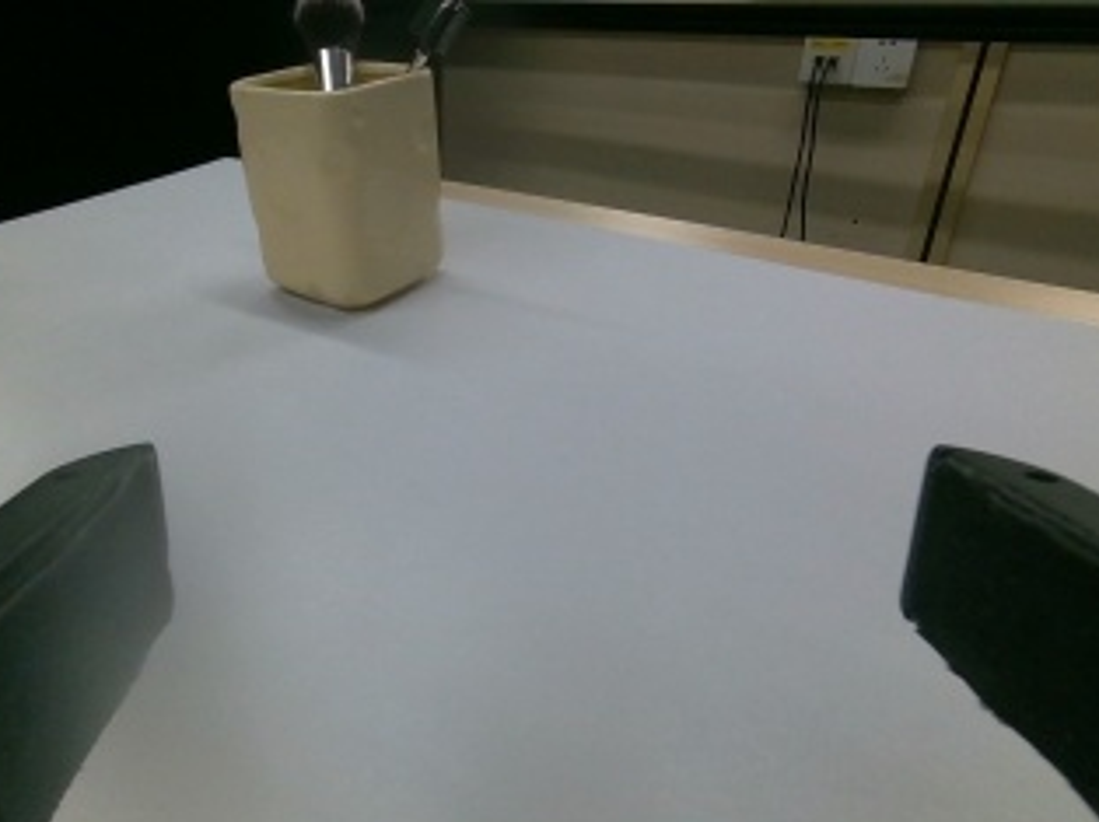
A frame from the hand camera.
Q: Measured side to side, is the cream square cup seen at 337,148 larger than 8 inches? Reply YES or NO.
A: NO
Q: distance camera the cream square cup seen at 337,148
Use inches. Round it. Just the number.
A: 14
